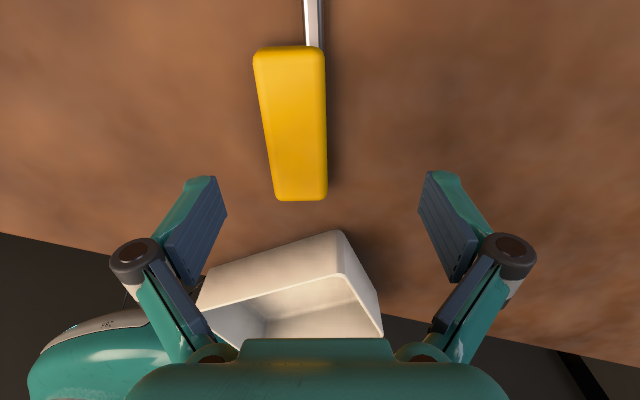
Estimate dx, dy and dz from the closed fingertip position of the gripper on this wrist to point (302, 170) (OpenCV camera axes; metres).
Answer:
(-0.011, -0.014, 0.030)

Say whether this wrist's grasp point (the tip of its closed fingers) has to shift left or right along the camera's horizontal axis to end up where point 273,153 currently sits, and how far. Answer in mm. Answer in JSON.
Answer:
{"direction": "left", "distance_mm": 27}

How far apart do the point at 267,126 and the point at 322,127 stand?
0.029 metres

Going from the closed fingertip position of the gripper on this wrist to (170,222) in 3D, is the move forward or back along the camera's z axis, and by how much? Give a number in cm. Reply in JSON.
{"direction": "back", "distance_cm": 3.3}

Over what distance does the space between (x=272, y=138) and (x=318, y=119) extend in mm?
27

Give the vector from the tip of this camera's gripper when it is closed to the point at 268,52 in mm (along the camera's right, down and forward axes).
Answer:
(-24, -65, -7)

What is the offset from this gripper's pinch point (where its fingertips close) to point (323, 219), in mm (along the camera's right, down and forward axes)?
(2, 18, 78)

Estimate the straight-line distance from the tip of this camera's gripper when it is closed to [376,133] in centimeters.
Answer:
6.1

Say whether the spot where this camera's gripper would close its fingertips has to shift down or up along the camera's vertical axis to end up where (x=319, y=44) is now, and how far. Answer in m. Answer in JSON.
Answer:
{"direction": "up", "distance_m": 0.071}

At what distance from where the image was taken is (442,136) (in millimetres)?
171

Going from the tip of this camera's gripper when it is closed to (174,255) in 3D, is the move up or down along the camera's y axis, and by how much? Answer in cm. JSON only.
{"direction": "down", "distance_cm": 2.3}

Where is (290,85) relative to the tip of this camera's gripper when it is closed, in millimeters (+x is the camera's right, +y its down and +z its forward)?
(-15, -52, 0)

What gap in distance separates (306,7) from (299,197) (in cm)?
10.0

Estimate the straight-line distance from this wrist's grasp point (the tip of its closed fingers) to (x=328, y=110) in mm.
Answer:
55

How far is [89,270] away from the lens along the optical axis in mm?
1231

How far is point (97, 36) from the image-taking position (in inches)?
5.49

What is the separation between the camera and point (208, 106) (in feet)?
0.528

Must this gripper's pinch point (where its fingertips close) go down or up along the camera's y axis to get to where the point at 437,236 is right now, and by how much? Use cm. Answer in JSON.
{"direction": "down", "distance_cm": 1.9}

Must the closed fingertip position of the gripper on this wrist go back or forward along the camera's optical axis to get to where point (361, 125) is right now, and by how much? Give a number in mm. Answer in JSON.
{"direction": "forward", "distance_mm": 31}

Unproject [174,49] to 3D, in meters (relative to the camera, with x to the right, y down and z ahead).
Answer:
(-0.074, -0.077, 0.143)
